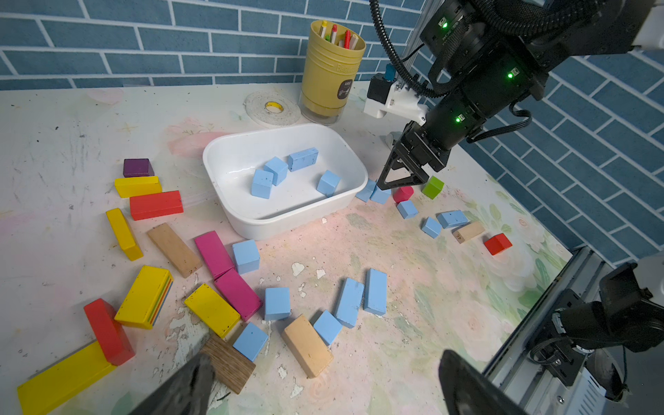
Counting pixel rows from the top of the image, which of the magenta block at (208, 242) or the purple block at (137, 166) has the higher row index?
The magenta block.

If depth keying removed only the more distant of the purple block at (137, 166) and the red block at (109, 332), would the red block at (109, 332) disappear from the picture?
No.

Suppose a robot labels objects in order along a horizontal pass, and the tan block at (305, 343) gets a later label than the purple block at (137, 166). Did it start at the right or left?
Left.

Would it be wrong to say the gripper is to the right of the red block at (109, 332) in the wrist camera image?
No.

If the image were displayed upside down on a monitor, which of the purple block at (137, 166) or the magenta block at (208, 242) would a viewer see further up the screen?
The magenta block.

